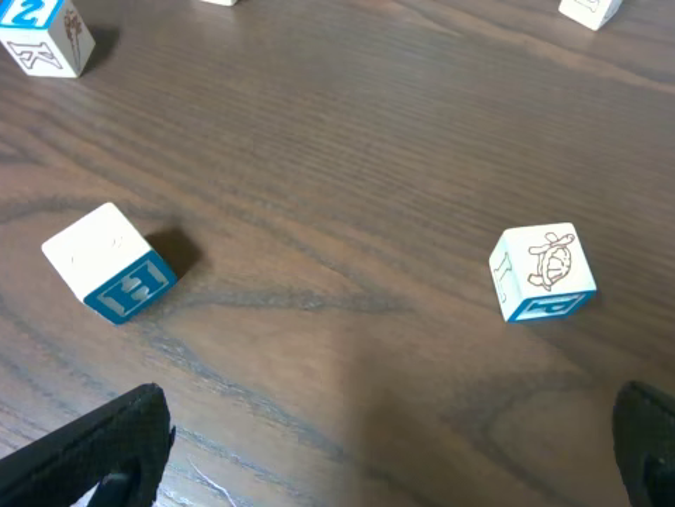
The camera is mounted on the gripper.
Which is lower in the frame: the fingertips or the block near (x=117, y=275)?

the fingertips

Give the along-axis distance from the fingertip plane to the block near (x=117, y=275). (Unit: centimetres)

7.6

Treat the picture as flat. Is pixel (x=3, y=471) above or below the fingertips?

below

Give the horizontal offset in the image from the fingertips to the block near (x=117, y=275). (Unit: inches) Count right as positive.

-3.9

